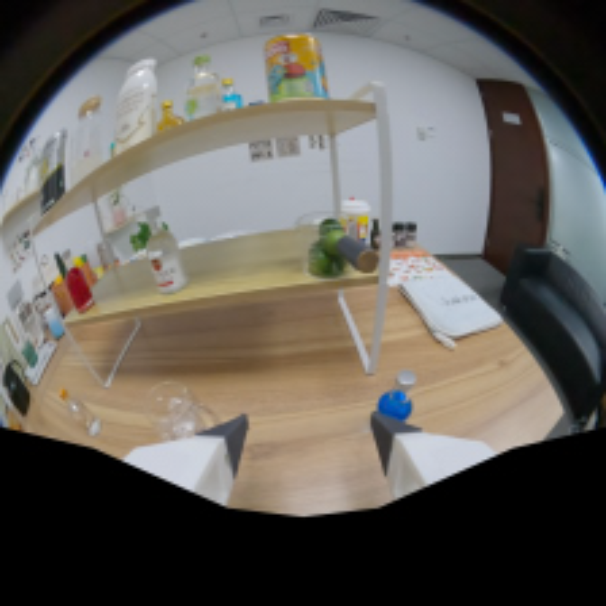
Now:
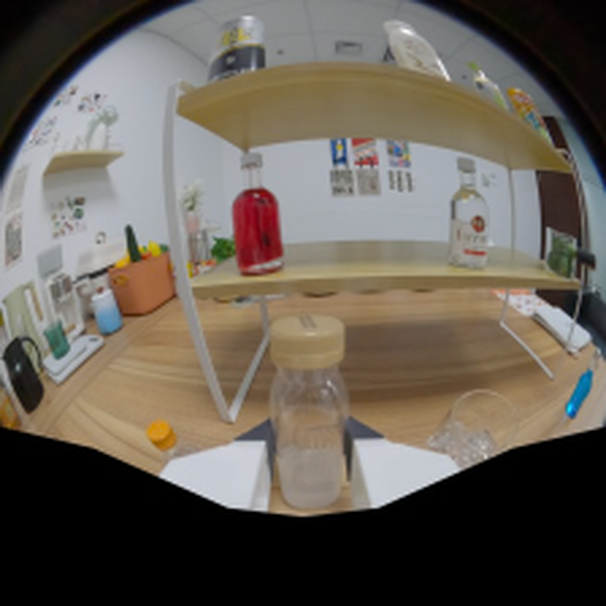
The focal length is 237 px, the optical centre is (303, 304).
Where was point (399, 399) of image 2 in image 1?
[189, 373]
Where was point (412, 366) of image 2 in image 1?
[213, 346]
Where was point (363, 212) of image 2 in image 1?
[283, 173]
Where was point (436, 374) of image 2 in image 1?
[227, 354]
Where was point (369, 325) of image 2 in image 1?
[207, 308]
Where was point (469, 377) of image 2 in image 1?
[254, 359]
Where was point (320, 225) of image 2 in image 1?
[241, 191]
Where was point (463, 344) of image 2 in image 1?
[274, 325]
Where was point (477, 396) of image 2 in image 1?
[177, 384]
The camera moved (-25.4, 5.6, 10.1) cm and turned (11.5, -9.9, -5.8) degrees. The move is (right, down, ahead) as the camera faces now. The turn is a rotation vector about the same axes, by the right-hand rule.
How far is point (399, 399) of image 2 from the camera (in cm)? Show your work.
In image 1: (189, 373)
Lens distortion: too large to triangulate
Estimated depth ≈ 24.7 cm
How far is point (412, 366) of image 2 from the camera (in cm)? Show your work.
In image 1: (213, 346)
Lens distortion: too large to triangulate
Estimated depth ≈ 29.8 cm
